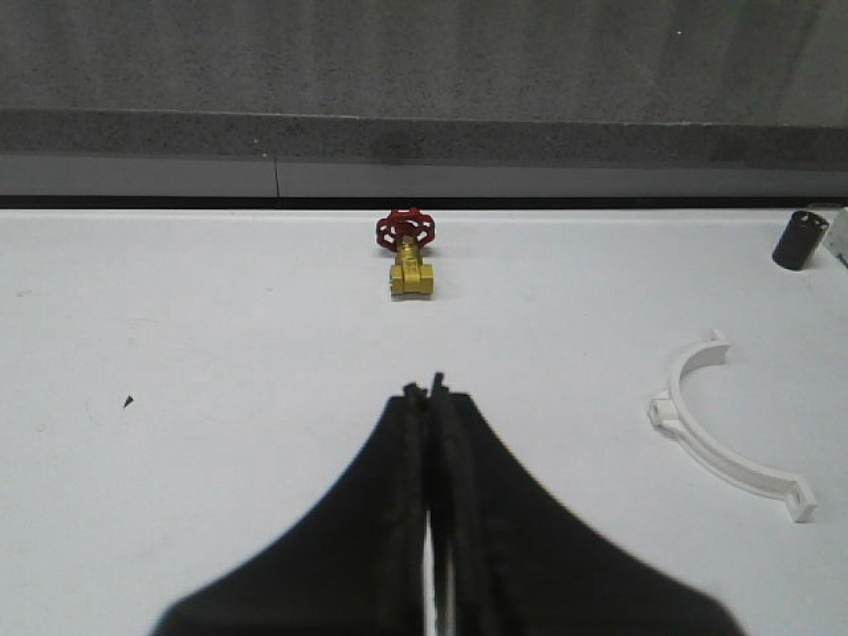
(1) How much distance separates the camera from the dark cylinder seen at (804, 231) (metres)? Return JSON.
Solution: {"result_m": 0.571}
(2) Measure the width of the dark cylinder seen at (804, 231) from the image. In metres, please. Return JSON.
Solution: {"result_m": 0.030}
(3) real length of the dark cylinder seen at (804, 231) (metres)? Return JSON.
Solution: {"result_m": 0.052}
